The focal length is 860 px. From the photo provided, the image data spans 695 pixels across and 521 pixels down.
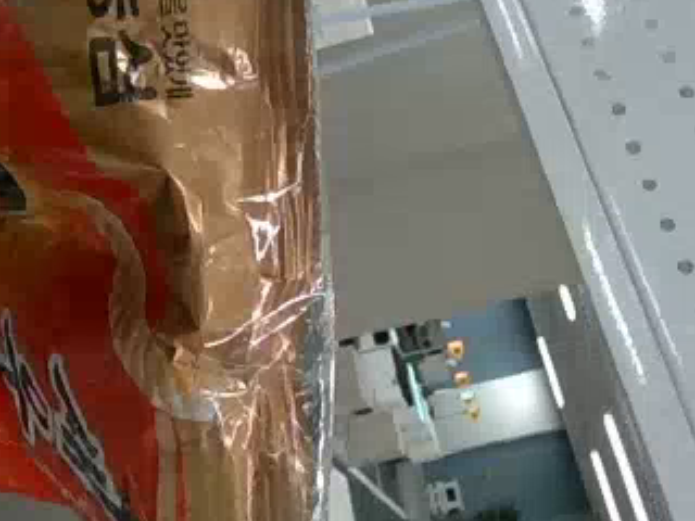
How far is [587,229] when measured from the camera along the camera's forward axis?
31.0 centimetres

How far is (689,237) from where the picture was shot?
0.305 meters

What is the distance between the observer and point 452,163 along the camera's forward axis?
4.887 ft

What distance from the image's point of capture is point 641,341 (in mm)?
293

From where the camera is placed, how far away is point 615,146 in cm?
32.0

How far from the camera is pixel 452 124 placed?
148.7cm

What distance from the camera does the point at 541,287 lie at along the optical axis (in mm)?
1935

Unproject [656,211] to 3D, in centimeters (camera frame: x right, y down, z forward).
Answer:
(10.7, -1.8, 30.9)

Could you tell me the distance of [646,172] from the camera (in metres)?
0.315

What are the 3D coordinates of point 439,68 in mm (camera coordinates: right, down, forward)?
(164, -345, 1533)

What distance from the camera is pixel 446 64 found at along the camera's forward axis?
153.1 centimetres
